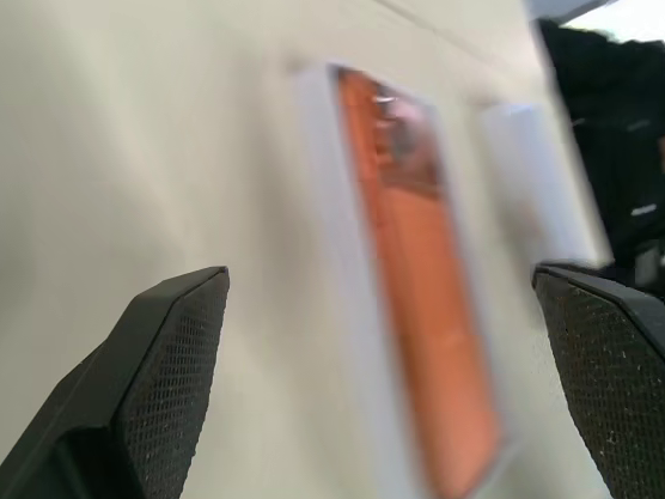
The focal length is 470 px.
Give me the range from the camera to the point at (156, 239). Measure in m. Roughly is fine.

That's 0.12 meters.

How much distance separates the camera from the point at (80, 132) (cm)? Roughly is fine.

Roughly 12 centimeters.

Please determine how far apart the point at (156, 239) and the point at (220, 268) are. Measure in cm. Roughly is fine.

I get 3 centimeters.

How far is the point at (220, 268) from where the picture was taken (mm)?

106 millimeters.

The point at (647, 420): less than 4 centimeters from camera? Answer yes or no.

no

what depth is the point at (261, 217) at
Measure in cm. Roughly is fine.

16 centimeters, roughly.

